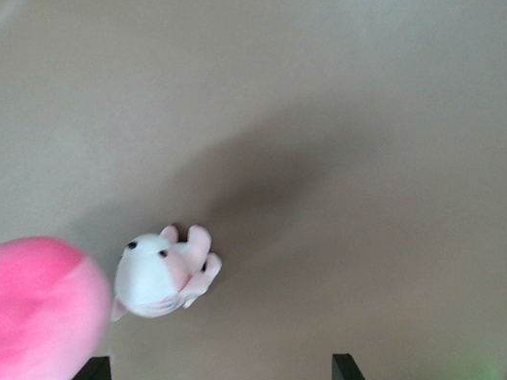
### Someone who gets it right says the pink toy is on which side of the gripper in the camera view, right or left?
left

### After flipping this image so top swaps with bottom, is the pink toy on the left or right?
left

